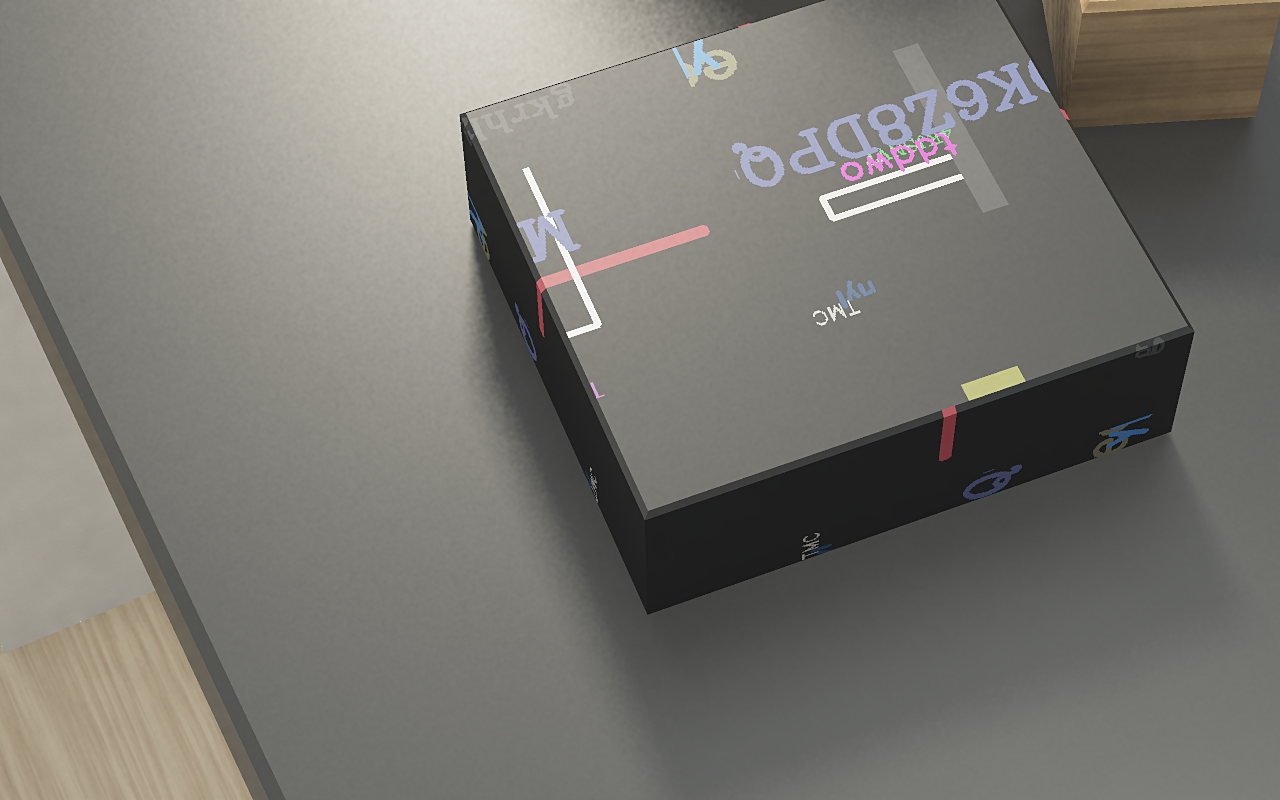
Is the spot at pixel (x=500, y=107) out past 700 mm from the camera? Return JSON.
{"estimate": false}

how far apart the box at (x=818, y=283) and the spot at pixel (x=963, y=405)
Measure in millimeters. Return JSON.
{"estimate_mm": 29}

depth from camera for the box at (x=818, y=283)
Measure in millimeters. Return JSON.
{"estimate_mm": 456}

Measure the spot at pixel (x=25, y=722) to the spot at pixel (x=573, y=99), straight line. Measure in millimeters. Return JSON.
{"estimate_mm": 971}

Would you say the spot at pixel (x=25, y=722) sits under 800 mm away from the camera? Return JSON.
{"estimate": false}

What's the depth of the spot at pixel (x=335, y=98) in this frame (millimeters)? Return JSON.
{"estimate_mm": 512}

is the spot at pixel (x=963, y=405) further away than 210 mm from cam
Return JSON.
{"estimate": true}

